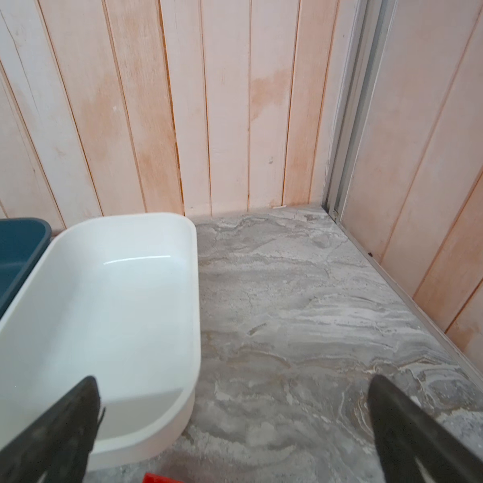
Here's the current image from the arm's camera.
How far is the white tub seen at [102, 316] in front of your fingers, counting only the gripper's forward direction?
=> Roughly 17.6 cm.
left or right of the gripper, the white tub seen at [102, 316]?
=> Left, I think.
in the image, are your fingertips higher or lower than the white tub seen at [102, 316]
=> In the image, the fingertips appear lower than the white tub seen at [102, 316].
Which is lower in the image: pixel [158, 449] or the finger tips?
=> Pixel [158, 449] is lower in the image.
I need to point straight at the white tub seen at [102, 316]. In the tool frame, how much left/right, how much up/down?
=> Move 15.4 cm left and 12.5 cm down.
